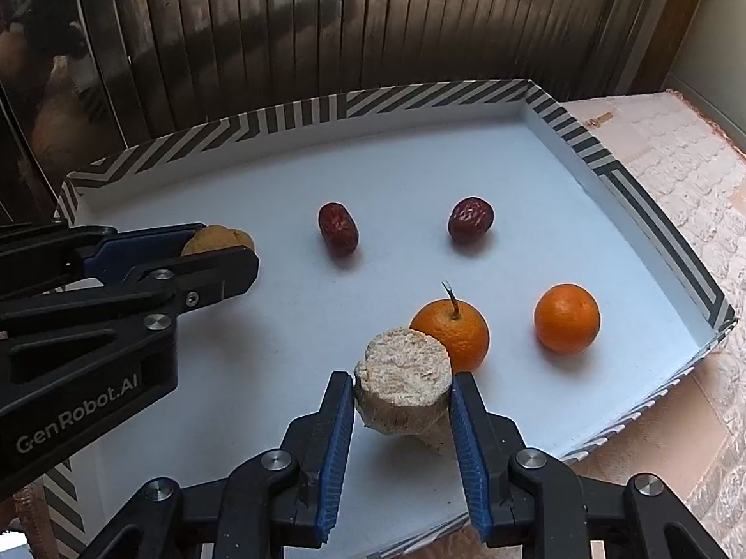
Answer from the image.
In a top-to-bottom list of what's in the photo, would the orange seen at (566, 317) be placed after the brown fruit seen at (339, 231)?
Yes.
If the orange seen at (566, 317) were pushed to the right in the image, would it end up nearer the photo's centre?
No.
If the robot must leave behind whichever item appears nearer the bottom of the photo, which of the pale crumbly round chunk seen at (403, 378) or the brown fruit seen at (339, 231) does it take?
The brown fruit.
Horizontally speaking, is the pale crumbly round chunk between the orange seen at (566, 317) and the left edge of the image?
Yes.
